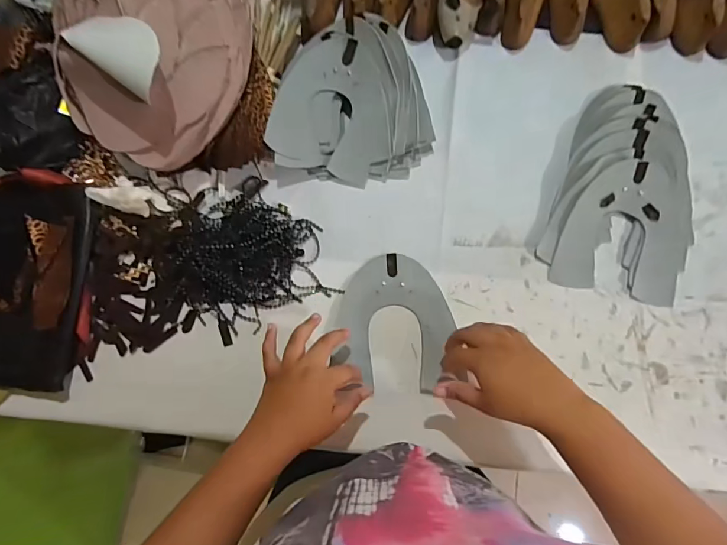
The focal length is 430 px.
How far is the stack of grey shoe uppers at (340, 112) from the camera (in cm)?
53.5
